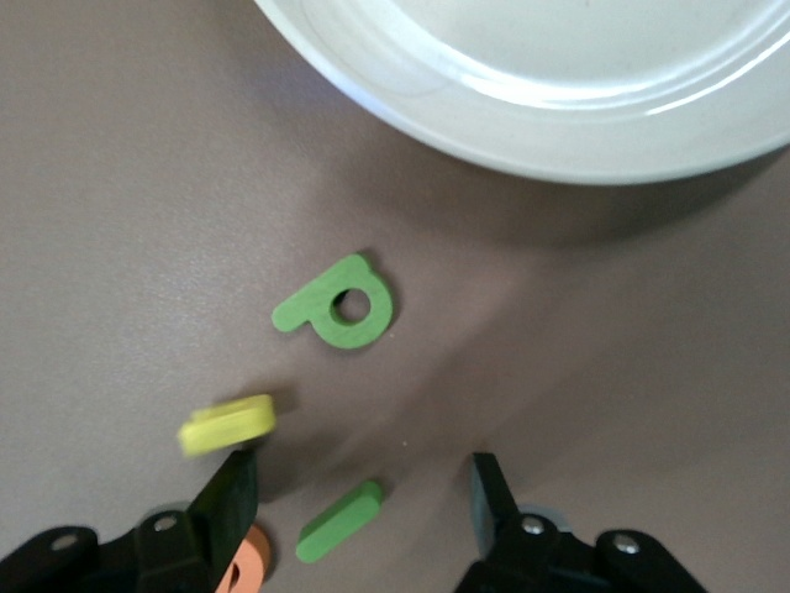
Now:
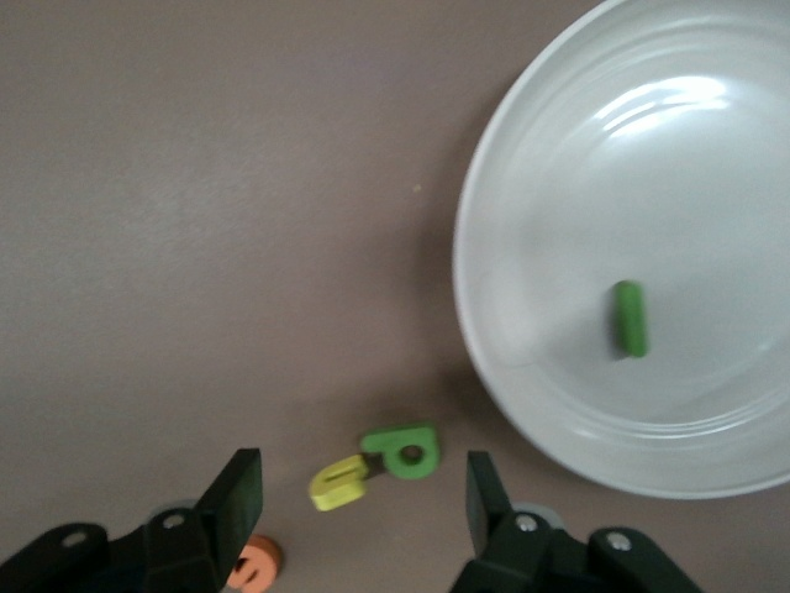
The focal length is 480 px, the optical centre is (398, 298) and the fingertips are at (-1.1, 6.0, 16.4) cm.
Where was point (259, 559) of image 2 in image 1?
[243, 554]
